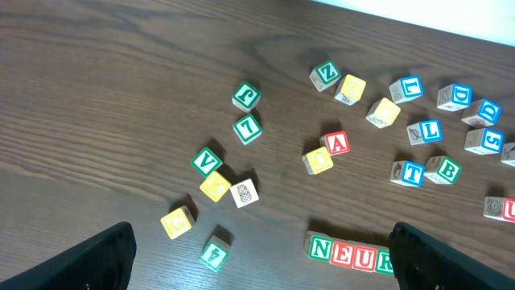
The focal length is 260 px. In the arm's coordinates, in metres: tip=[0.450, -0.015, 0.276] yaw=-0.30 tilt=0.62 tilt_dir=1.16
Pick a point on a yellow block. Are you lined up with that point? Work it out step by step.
Yellow block: at (215, 185)
Where the gripper would land if lowered straight down: (242, 200)
Gap right in the image ≈ -0.036 m
Gap up in the image ≈ 0.019 m
Image right, in the arm's axes = (cos(yaw), sin(yaw)) = (cos(-0.30), sin(-0.30)) = (0.955, -0.296)
Image up, in the arm's axes = (-sin(yaw), cos(yaw)) = (0.296, 0.955)
Move = gap right × image right + gap up × image up = -0.036 × (0.955, -0.296) + 0.019 × (0.296, 0.955) = (-0.029, 0.029) m
Target = tip + move = (0.450, -0.015) + (-0.029, 0.029) = (0.421, 0.014) m
Distance to move = √((-0.029)² + 0.029²) = 0.041 m
Lined up (within 0.02 m)? 0.041 ≥ 0.02, so no
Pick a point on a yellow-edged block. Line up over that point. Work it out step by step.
Yellow-edged block: at (178, 221)
Where the gripper would land if lowered straight down: (242, 200)
Gap right in the image ≈ -0.082 m
Gap up in the image ≈ -0.027 m
Image right, in the arm's axes = (cos(yaw), sin(yaw)) = (cos(-0.30), sin(-0.30)) = (0.955, -0.296)
Image up, in the arm's axes = (-sin(yaw), cos(yaw)) = (0.296, 0.955)
Move = gap right × image right + gap up × image up = -0.082 × (0.955, -0.296) + (-0.027) × (0.296, 0.955) = (-0.086, -0.002) m
Target = tip + move = (0.450, -0.015) + (-0.086, -0.002) = (0.364, -0.017) m
Distance to move = √((-0.086)² + (-0.002)²) = 0.086 m
Lined up before the move (within 0.02 m)? 0.086 ≥ 0.02, so no
